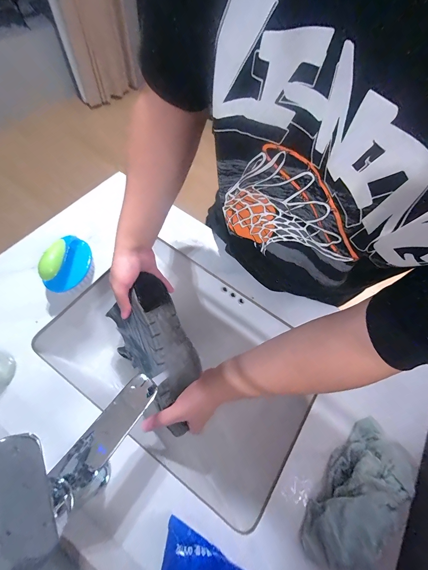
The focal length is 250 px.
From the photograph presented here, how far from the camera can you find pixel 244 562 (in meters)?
0.298

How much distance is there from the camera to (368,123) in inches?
6.35

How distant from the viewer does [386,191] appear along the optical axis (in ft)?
0.580

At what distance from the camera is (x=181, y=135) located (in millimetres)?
338

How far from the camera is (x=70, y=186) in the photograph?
2.038 m

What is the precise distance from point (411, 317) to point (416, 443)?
28.5 cm

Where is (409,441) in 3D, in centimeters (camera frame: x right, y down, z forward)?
(30.1, 24.1, 38.3)

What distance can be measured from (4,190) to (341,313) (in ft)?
7.377

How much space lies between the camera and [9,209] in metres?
1.807

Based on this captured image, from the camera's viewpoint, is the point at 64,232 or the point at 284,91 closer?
the point at 284,91

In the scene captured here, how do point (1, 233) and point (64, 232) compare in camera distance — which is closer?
point (64, 232)

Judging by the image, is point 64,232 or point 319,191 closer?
point 319,191

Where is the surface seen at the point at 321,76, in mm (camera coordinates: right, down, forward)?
(78, -151, 179)

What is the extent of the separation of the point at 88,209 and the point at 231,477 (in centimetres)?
58.2

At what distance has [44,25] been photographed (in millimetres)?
1587

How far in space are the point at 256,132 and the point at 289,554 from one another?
49.1 cm

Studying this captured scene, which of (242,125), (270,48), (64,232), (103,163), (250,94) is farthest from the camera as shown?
(103,163)

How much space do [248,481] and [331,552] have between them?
0.120 metres

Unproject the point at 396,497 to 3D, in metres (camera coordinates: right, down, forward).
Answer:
(0.236, 0.275, 0.320)

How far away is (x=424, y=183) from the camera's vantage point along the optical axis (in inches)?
6.08

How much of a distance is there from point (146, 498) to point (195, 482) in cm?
8.0

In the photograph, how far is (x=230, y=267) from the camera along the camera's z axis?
0.515m

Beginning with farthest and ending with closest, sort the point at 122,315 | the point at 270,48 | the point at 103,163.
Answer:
1. the point at 103,163
2. the point at 122,315
3. the point at 270,48
